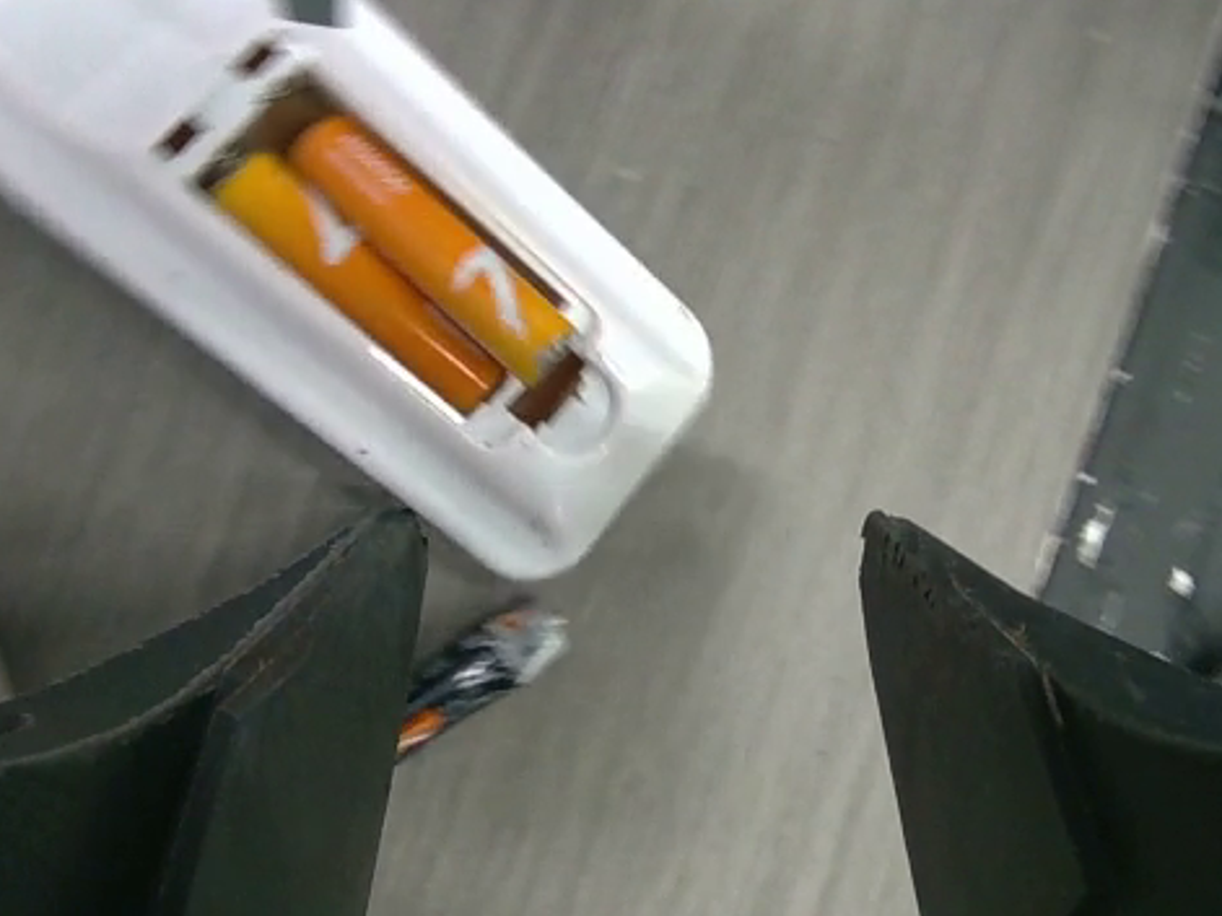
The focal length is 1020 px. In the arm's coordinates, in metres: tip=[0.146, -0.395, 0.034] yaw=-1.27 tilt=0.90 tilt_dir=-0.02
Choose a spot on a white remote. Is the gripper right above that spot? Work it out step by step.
White remote: pixel (146, 40)
Spot straight below the gripper: (626, 526)
Error right in the picture: about -0.065 m
Error up in the picture: about 0.062 m
Picture right, in the arm's axes = (cos(yaw), sin(yaw)) = (cos(-1.27), sin(-1.27)) = (0.296, -0.955)
Picture up, in the arm's axes = (-sin(yaw), cos(yaw)) = (0.955, 0.296)
Move = error right * picture right + error up * picture up = -0.065 * (0.296, -0.955) + 0.062 * (0.955, 0.296) = (0.040, 0.080) m
New position = tip + move = (0.146, -0.395) + (0.040, 0.080) = (0.186, -0.315) m
Distance to move = sqrt(0.040^2 + 0.080^2) = 0.089 m
Lined up (within 0.02 m)? 0.089 >= 0.02, so no
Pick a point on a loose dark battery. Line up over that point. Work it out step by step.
Loose dark battery: pixel (468, 675)
Spot straight below the gripper: (626, 526)
Error right in the picture: about -0.023 m
Error up in the picture: about -0.023 m
Picture right, in the arm's axes = (cos(yaw), sin(yaw)) = (cos(-1.27), sin(-1.27)) = (0.296, -0.955)
Picture up, in the arm's axes = (-sin(yaw), cos(yaw)) = (0.955, 0.296)
Move = error right * picture right + error up * picture up = -0.023 * (0.296, -0.955) + (-0.023) * (0.955, 0.296) = (-0.029, 0.015) m
New position = tip + move = (0.146, -0.395) + (-0.029, 0.015) = (0.117, -0.380) m
Distance to move = sqrt((-0.029)^2 + 0.015^2) = 0.033 m
Lined up before the move (within 0.02 m)? 0.033 >= 0.02, so no
